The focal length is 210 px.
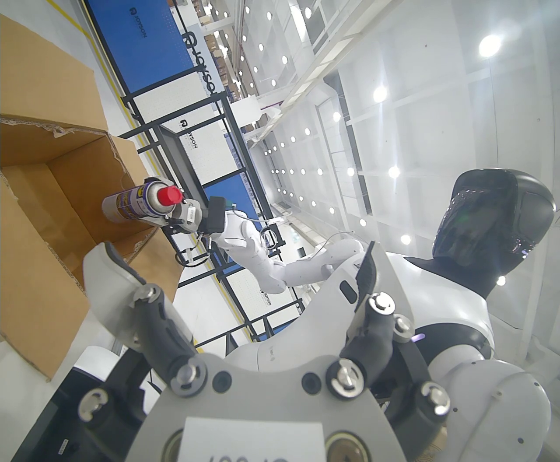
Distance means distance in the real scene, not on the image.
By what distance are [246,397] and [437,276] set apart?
1.569 feet

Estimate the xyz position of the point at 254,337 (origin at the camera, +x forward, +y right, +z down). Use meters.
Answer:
(3.717, -0.225, 1.832)

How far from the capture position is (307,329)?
463mm

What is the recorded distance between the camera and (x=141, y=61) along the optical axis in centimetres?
249.3

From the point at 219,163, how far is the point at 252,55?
5430 mm

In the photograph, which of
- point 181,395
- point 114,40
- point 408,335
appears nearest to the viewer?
point 181,395

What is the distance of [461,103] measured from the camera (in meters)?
3.66

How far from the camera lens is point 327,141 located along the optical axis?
19.978ft

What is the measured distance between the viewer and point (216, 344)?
75.63 inches

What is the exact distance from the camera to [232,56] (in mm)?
6047

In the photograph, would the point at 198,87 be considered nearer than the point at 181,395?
No

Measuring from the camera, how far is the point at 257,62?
20.521ft

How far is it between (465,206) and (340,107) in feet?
19.92

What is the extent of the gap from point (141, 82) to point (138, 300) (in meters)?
3.54

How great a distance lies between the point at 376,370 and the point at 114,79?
3.75 metres

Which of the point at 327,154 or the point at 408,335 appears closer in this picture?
the point at 408,335

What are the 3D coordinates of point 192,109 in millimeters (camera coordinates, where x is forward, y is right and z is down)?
(920, -335, -562)

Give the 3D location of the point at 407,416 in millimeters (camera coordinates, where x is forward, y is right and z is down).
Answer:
(60, 44, 56)

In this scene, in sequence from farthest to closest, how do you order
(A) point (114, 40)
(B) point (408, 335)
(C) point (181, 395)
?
1. (A) point (114, 40)
2. (B) point (408, 335)
3. (C) point (181, 395)

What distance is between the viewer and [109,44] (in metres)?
2.38

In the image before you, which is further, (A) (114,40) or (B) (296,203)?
(B) (296,203)

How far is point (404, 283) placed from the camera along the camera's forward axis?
0.38m

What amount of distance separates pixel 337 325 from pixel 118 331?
40.1cm
